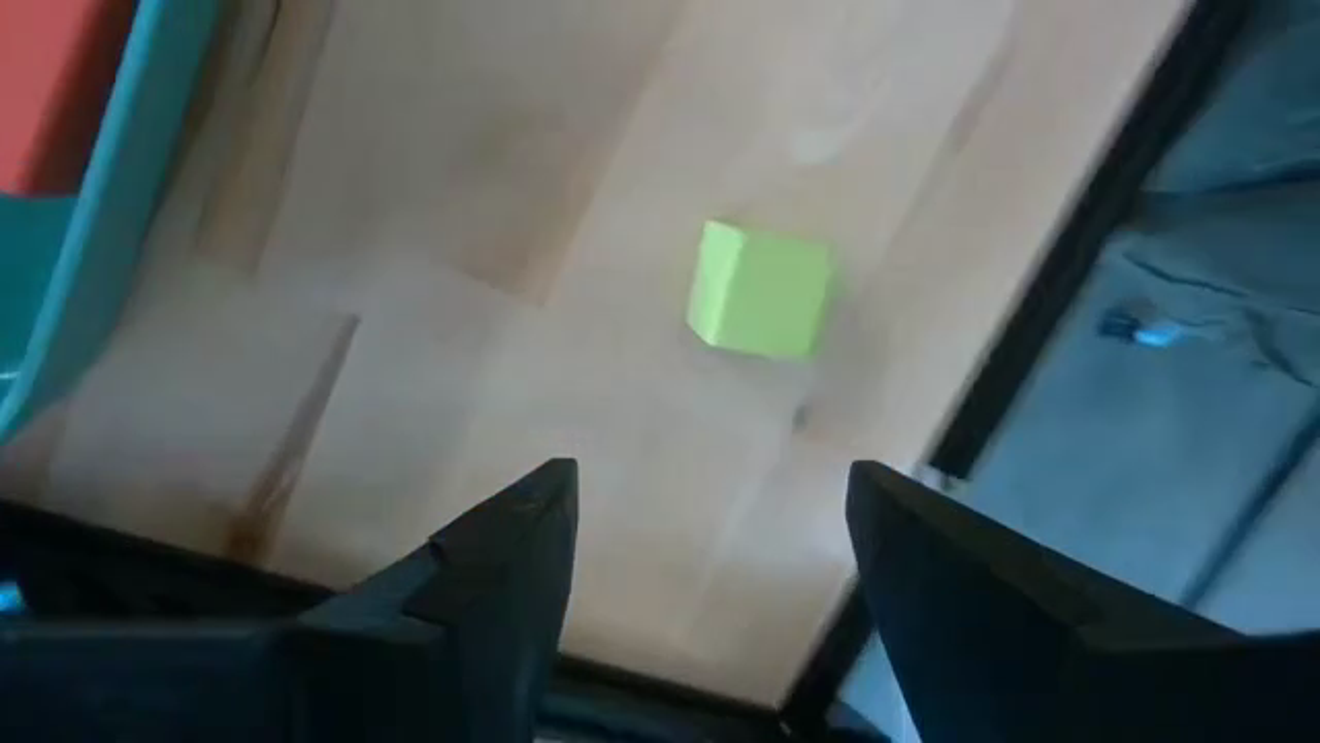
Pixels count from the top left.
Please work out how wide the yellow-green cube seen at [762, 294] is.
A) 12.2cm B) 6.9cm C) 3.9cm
C
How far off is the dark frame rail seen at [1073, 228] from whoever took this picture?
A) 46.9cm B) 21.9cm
B
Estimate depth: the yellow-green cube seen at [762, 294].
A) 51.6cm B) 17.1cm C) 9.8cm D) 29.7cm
B
